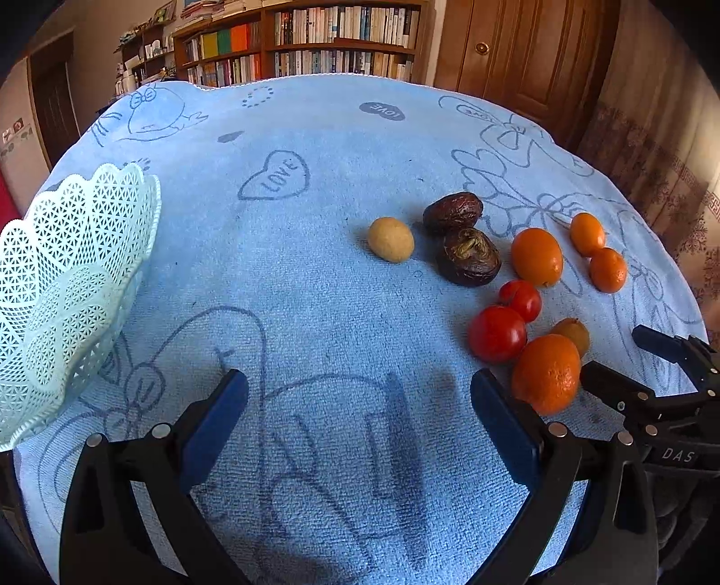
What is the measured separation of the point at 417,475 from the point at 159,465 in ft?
0.298

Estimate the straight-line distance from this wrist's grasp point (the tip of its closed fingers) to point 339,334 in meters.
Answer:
0.018

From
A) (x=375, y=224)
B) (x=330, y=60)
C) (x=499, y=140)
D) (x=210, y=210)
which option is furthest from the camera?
(x=330, y=60)

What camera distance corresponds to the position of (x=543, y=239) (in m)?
0.148

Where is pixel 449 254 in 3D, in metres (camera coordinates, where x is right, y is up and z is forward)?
(0.052, 0.023, 0.148)

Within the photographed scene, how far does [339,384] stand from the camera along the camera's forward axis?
0.116m

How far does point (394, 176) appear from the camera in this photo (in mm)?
222

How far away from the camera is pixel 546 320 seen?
14.6cm

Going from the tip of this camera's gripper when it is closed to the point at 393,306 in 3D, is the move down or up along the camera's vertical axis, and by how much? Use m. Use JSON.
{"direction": "up", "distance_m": 0.029}

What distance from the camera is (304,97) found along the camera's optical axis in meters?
0.347

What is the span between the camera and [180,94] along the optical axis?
0.295m

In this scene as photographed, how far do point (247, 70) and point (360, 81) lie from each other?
1361mm

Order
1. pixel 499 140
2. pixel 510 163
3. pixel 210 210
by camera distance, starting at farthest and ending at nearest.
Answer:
1. pixel 499 140
2. pixel 510 163
3. pixel 210 210

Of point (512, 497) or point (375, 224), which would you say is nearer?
point (512, 497)

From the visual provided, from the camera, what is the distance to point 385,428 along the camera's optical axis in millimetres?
104

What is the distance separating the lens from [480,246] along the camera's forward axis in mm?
144

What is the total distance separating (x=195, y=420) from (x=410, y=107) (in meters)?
0.461

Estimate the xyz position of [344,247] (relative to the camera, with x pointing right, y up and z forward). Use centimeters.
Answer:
(-0.8, 2.9, 16.6)

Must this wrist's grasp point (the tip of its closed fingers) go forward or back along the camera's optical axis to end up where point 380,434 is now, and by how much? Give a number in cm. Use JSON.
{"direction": "back", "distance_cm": 2.8}

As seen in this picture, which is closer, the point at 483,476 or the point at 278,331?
the point at 483,476

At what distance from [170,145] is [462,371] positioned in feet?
1.252

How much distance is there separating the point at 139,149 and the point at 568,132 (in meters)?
1.641

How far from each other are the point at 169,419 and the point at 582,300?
0.266 meters

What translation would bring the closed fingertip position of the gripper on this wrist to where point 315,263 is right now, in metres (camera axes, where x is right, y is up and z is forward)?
(-0.023, 0.053, 0.026)

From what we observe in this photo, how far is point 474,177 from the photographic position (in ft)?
0.788

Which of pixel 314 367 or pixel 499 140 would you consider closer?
pixel 314 367

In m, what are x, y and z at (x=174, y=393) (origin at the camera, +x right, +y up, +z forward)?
(-0.084, -0.045, 0.101)
